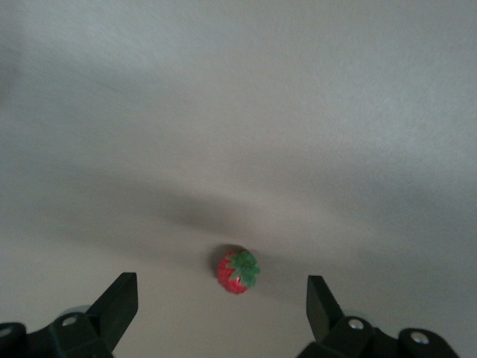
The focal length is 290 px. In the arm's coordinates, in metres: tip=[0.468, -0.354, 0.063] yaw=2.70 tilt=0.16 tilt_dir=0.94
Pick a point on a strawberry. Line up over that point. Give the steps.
Strawberry: at (237, 268)
Spot straight below the gripper: (230, 240)
Offset right in the picture: about 0.006 m
Offset up in the picture: about -0.017 m
Picture right, in the arm's axes = (cos(yaw), sin(yaw)) = (cos(2.70), sin(2.70)) = (-0.904, 0.427)
Picture up, in the arm's axes = (-sin(yaw), cos(yaw)) = (-0.427, -0.904)
Move = offset right * picture right + offset up * picture up = 0.006 * (-0.904, 0.427) + (-0.017) * (-0.427, -0.904) = (0.002, 0.018) m
Goal = tip + move = (0.468, -0.354) + (0.002, 0.018) = (0.470, -0.336) m
Length of the move = sqrt(0.002^2 + 0.018^2) = 0.018 m
Already lined up (within 0.02 m)? 0.018 < 0.02, so yes
